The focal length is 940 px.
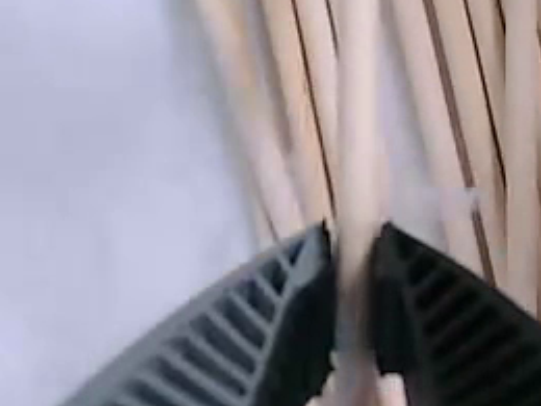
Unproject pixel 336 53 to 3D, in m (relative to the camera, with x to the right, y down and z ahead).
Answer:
(0.012, -0.029, 0.179)

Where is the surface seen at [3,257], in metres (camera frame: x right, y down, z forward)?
(-0.052, 0.010, 0.197)

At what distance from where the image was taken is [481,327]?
0.364 feet

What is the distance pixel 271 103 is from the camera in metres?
0.18

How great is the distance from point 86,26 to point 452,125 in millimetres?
74

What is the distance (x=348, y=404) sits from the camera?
133mm

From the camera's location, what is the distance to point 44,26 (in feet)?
0.62

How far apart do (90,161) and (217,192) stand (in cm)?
2.6

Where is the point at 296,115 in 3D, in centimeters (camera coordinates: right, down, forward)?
(0.5, -1.7, 18.1)

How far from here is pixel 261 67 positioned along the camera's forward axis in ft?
0.60

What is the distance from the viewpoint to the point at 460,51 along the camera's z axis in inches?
6.79

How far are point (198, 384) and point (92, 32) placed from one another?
10.4 centimetres

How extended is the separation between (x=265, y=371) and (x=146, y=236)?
0.09 metres

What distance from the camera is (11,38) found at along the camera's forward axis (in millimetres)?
191

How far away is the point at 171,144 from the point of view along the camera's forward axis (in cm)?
18.8

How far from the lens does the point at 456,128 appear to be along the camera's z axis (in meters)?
0.18

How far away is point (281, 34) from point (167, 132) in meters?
0.03
